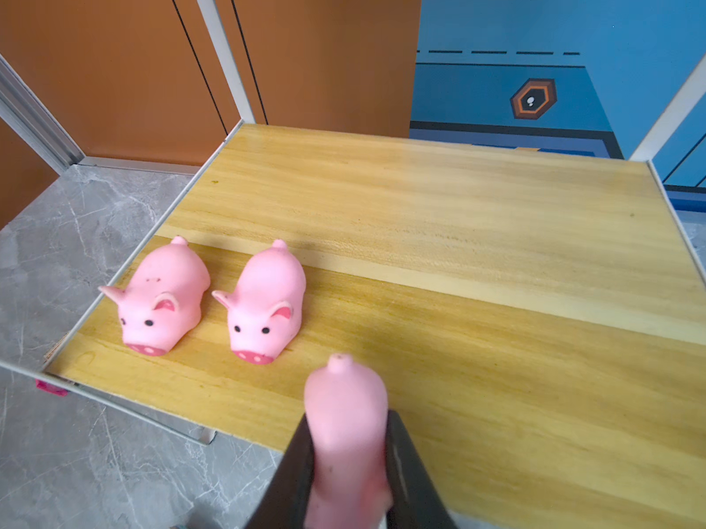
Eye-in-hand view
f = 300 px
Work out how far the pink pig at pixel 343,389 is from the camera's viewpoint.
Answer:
8.4 centimetres
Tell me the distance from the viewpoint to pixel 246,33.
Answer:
33.7 centimetres
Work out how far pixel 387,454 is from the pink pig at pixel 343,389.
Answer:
1.9 centimetres
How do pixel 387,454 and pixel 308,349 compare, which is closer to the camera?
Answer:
pixel 387,454
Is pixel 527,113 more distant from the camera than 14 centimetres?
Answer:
yes
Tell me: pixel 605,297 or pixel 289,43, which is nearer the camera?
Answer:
pixel 605,297
